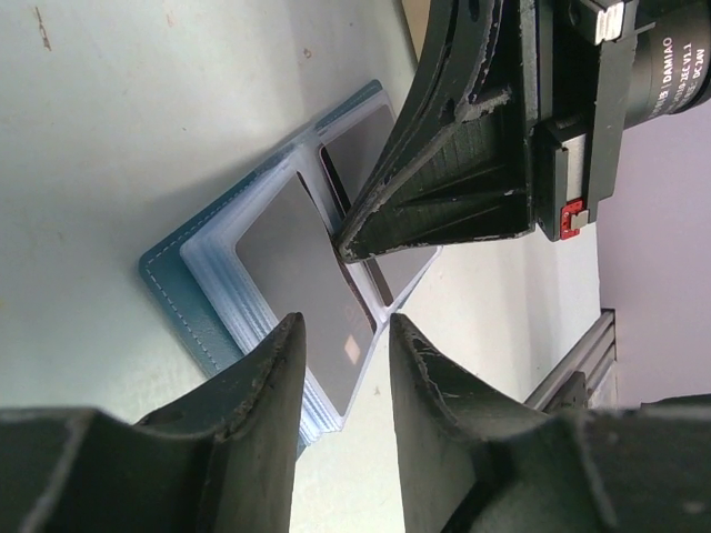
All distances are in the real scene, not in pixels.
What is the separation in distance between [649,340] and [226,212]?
699 millimetres

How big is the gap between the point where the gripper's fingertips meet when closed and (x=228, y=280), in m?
0.04

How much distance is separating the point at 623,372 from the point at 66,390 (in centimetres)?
75.2

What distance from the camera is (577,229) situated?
0.598 feet

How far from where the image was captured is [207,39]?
0.17m

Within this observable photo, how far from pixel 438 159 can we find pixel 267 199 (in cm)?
6.5

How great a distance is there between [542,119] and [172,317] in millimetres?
136

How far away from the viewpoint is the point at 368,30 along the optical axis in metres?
0.24

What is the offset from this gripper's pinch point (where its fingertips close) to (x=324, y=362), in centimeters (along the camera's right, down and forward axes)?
(-0.9, 1.9, 3.6)

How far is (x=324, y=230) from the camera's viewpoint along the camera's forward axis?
199 mm

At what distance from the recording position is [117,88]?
14.1 centimetres

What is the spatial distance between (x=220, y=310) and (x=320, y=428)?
0.06 meters

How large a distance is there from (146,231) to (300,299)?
60 mm

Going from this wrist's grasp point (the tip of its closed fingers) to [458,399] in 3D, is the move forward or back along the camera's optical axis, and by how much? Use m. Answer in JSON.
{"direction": "back", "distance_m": 0.068}

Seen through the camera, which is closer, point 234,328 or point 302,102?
point 234,328

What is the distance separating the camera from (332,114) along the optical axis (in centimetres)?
21.3

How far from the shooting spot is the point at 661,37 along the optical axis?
14.4 cm

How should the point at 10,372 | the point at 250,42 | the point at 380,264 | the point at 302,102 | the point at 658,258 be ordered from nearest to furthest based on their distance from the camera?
1. the point at 10,372
2. the point at 250,42
3. the point at 302,102
4. the point at 380,264
5. the point at 658,258

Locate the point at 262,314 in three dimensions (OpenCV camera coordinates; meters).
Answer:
(-0.032, 0.017, 0.163)

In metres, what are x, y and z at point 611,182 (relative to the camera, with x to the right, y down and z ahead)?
(0.090, -0.029, 0.167)

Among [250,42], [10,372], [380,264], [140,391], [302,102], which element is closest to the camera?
[10,372]

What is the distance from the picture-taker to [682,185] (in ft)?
2.02

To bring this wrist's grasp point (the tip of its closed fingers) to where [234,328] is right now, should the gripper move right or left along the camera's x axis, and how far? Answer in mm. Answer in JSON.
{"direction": "left", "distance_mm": 38}

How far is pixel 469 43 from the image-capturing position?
0.14m

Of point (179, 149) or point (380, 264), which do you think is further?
point (380, 264)

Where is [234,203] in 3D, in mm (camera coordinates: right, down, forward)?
(-41, -21, 163)

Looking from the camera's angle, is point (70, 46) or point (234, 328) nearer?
point (70, 46)
